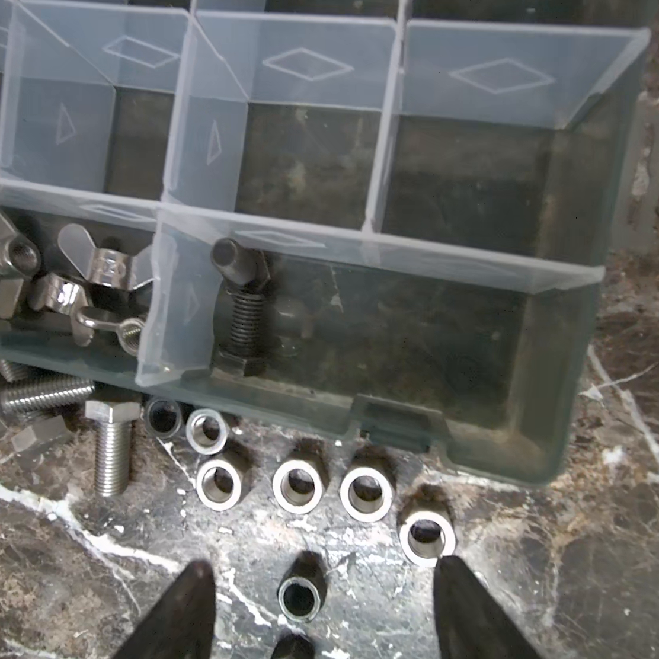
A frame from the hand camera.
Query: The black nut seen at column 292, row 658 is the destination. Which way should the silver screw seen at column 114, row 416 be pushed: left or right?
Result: right
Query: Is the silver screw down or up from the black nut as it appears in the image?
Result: up
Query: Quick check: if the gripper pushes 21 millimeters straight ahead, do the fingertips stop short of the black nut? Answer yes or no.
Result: Yes
